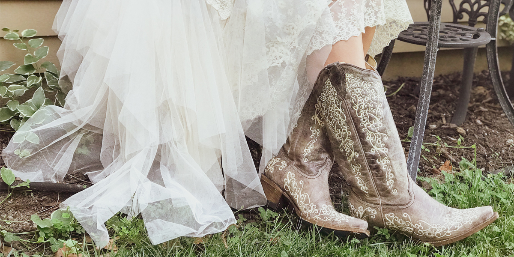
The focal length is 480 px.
In this image, the depth of the ornate metal chair seat near 446,35 is roughly 1.29 m.
The range from the camera to the chair leg near 464,86 is 1.55 m.
Measured point to point, the ornate metal chair seat near 446,35 and the chair leg near 464,86 are 0.32 m apart.
Seen from the camera, the leather boot sole near 286,203 lies at a depth of 1.06 m.
